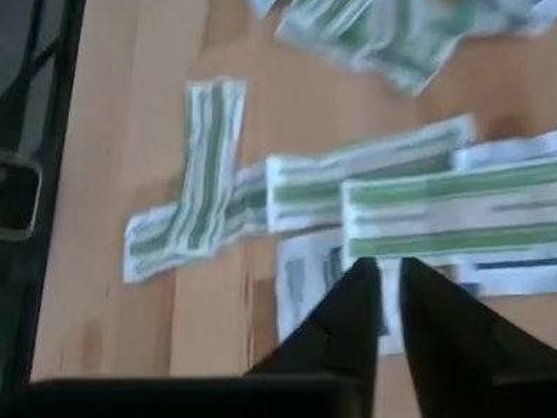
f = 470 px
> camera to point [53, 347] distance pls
Point [53, 347] sits 263mm from the camera.
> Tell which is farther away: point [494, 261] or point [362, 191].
Checking point [494, 261] against point [362, 191], the farther from the camera turns out to be point [362, 191].
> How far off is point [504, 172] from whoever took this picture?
In camera coordinates, point [504, 172] has a depth of 158mm.
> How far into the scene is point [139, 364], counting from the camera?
In camera coordinates, point [139, 364] has a depth of 229mm.
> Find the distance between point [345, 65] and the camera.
The range from the camera to point [345, 65] is 207mm.
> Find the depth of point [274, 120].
The camera is separated from point [274, 120] by 222mm.
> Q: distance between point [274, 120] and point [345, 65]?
Taking depth into account, point [274, 120] and point [345, 65] are 42mm apart.
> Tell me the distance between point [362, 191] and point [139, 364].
A straight line from point [362, 191] to point [139, 364] would be 133mm long.
